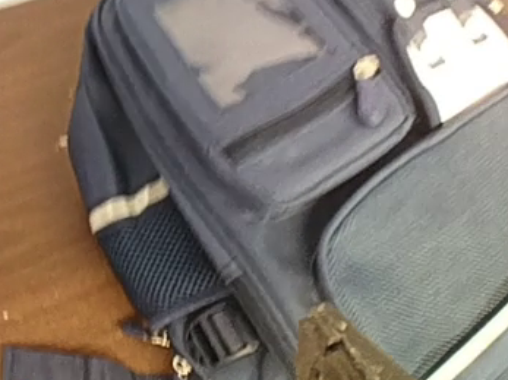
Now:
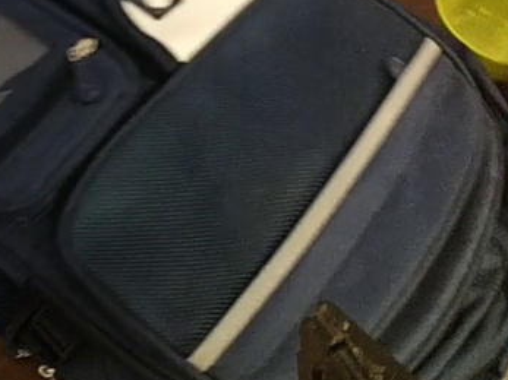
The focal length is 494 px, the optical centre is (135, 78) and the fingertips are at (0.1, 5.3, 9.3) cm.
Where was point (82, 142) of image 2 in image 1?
[352, 162]
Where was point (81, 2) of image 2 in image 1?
[362, 20]
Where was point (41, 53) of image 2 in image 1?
[320, 53]
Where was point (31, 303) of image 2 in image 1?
[215, 296]
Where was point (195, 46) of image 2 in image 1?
[452, 111]
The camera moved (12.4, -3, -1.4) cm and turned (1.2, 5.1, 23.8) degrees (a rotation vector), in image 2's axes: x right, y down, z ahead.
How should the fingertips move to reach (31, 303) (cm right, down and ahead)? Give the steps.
In image 1: (215, 296)
Lens distortion: too large to triangulate
Depth by eye ≈ 26.2 cm
Right of the camera ≈ -6.0 cm
Down from the camera ≈ 13.1 cm
Offset = (right, down, depth) − fingertips = (-6.0, 13.1, 26.2) − (0.1, 5.3, 9.3) = (-6.1, 7.8, 16.9) cm
Would closing now pinch that exact spot? no
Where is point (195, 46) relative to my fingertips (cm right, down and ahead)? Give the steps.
In image 1: (452, 111)
Lens distortion: too large to triangulate
Depth by eye ≈ 27.6 cm
Right of the camera = (x − centre x) × depth ÷ focal length = (195 − 135) × 27.6 ÷ 494 = 3.4 cm
Down from the camera = (y − centre y) × depth ÷ focal length = (46 − 78) × 27.6 ÷ 494 = -1.8 cm
Offset = (right, down, depth) − fingertips = (3.4, -1.8, 27.6) − (0.1, 5.3, 9.3) = (3.3, -7.1, 18.3) cm
Would closing now pinch that exact spot? no
